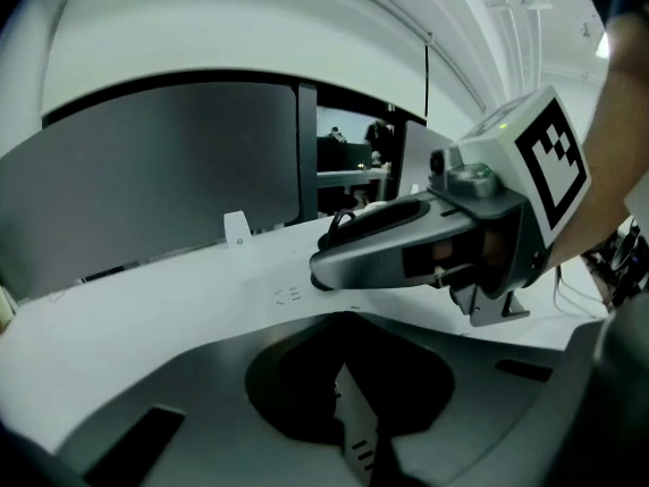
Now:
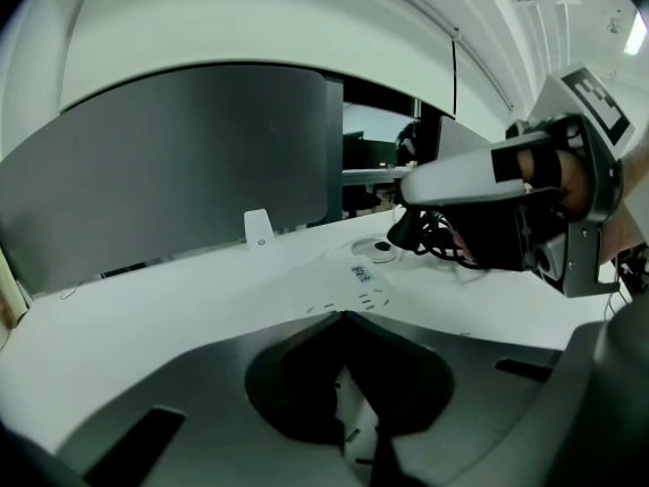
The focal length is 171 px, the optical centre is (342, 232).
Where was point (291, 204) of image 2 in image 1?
[265, 207]
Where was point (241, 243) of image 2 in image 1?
[219, 243]
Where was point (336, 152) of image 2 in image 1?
[310, 156]
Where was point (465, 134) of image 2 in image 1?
[430, 139]
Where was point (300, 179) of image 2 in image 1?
[273, 184]
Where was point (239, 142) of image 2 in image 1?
[218, 152]
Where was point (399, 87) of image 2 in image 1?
[373, 93]
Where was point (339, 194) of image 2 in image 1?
[314, 196]
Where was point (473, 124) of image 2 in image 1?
[443, 127]
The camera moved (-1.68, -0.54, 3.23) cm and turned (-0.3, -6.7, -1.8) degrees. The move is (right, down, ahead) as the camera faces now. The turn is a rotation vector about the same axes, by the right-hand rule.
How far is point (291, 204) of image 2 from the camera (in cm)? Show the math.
Same point in image 1: (265, 207)
Lens distortion: small
Corrected for the turn = (265, 207) rotated by (0.3, 6.7, 1.8) degrees = (289, 205)
Disparity in x = 289 - 291 = -2 px, too small to triangulate
Depth by eye ≈ 25.8 cm
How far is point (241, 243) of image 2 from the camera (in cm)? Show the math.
Same point in image 1: (219, 243)
Lens distortion: too large to triangulate
Depth by eye ≈ 25.2 cm
